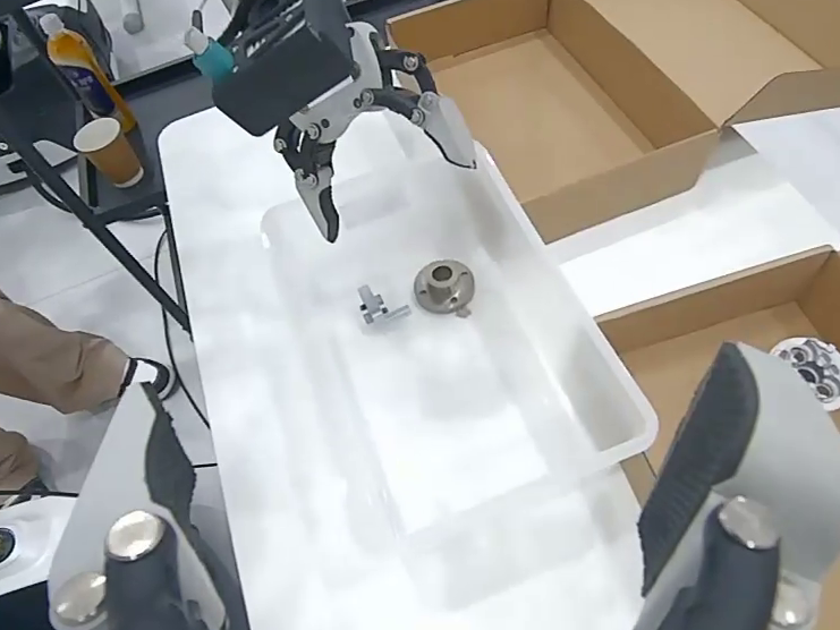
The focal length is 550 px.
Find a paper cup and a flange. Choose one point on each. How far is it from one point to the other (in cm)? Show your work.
Paper cup: at (111, 151), depth ≈ 81.9 cm
Flange: at (440, 287), depth ≈ 47.7 cm
Offset across the image ≈ 56.1 cm
Depth offset = 81.9 - 47.7 = 34.2 cm
Distance = √(offset across the image² + depth offset²) = √(56.1² + 34.2²) = 65.7 cm
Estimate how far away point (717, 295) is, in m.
0.43
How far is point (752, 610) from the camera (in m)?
0.07
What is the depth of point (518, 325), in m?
0.47
